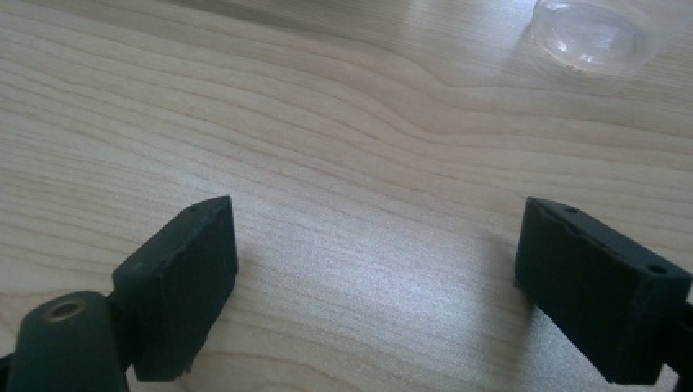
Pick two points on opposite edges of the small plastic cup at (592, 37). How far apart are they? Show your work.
Actual size ≈ 5.7 cm
Opposite edges: (533, 37), (670, 37)
Size in pixels = 670 - 533 = 137 px
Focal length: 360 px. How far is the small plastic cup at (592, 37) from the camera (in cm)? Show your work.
Depth = focal length × actual size / size in pixels = 360 × 5.7 / 137 = 15.0 cm
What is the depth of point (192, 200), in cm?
11.4
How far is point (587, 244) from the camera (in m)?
0.068
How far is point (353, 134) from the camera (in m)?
0.126
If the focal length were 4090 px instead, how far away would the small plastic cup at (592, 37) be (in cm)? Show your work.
Depth = focal length × actual size / size in pixels = 4090 × 5.7 / 137 = 170.2 cm
